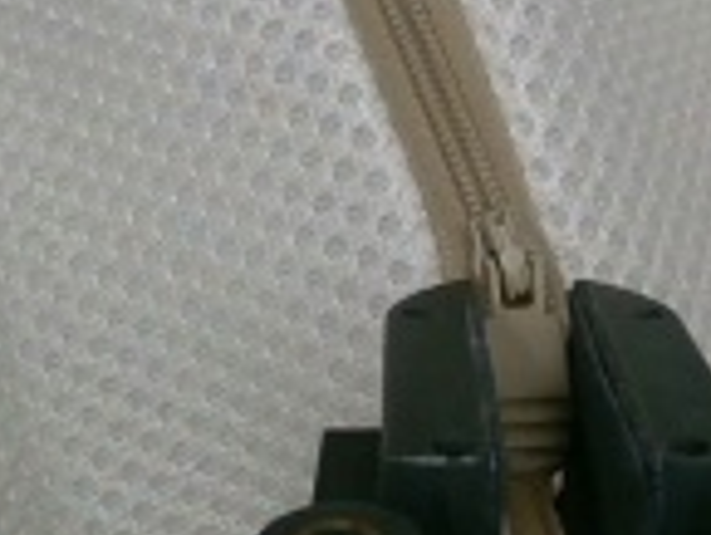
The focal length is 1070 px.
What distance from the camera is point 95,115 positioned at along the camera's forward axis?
11.1cm

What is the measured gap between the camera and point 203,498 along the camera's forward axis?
10.4 cm

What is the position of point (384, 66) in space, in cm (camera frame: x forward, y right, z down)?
(10.3, 0.3, -1.9)

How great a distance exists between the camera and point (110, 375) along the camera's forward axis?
10.7cm

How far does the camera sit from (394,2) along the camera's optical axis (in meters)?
0.104

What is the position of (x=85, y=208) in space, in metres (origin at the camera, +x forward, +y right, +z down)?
(0.110, -0.027, -0.006)

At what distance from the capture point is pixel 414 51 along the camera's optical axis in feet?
0.337

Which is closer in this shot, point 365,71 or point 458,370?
point 458,370

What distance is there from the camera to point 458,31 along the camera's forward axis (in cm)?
10.4

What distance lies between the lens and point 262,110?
0.343 ft

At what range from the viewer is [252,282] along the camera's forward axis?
0.340 ft

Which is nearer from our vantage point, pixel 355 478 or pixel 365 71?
pixel 355 478

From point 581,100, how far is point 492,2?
0.047 feet

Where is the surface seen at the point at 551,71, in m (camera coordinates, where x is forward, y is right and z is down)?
(0.107, 0.020, -0.020)

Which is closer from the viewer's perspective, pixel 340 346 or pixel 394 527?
pixel 394 527

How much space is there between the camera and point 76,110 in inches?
4.43

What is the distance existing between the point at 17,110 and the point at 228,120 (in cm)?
2.6

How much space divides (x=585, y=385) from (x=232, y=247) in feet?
0.121

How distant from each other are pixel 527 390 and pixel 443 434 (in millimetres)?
20

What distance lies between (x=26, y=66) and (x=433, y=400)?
6.3 centimetres

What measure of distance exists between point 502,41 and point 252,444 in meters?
0.046
